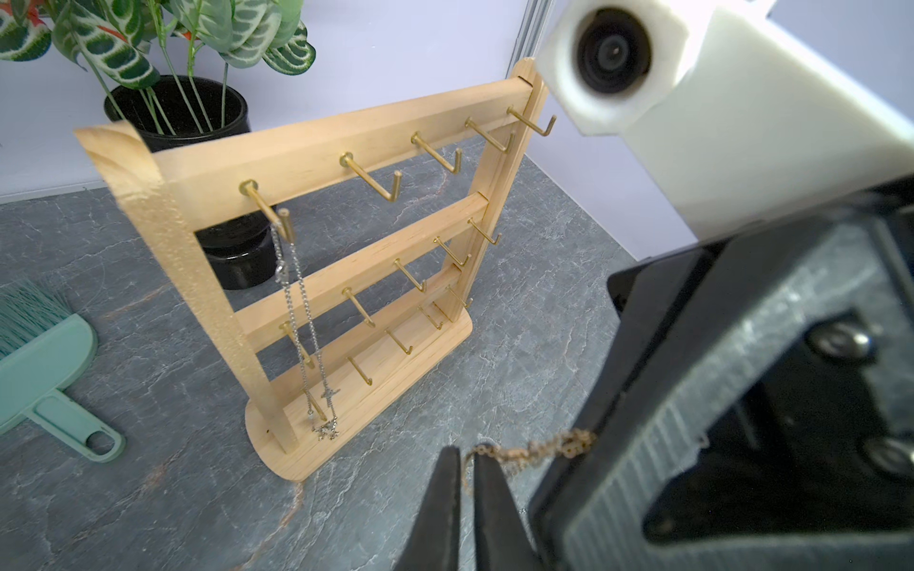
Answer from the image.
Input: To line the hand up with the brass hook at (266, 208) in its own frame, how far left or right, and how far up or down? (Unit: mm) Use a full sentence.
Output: The sideways and vertical offset from the gripper's axis to the brass hook at (266, 208) is 68 millimeters to the left and 59 millimeters up.
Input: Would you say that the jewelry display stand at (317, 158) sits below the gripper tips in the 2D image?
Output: No.
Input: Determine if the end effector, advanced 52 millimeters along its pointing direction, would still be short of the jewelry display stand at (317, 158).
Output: Yes.
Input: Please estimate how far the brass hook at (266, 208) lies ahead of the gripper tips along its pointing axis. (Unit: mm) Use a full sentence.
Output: The approach depth from the fingertips to the brass hook at (266, 208) is about 49 millimeters.
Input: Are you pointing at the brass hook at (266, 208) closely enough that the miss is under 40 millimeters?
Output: No.
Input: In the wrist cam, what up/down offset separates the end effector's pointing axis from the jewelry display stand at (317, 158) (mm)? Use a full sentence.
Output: For the arm to point straight at the jewelry display stand at (317, 158), its up/down shift in the gripper's own frame is 71 millimeters up.
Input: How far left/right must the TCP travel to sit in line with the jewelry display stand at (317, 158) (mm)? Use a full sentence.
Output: The side-to-side move that centers the gripper on the jewelry display stand at (317, 158) is 59 millimeters to the left.
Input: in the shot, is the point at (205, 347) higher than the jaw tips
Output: Yes.
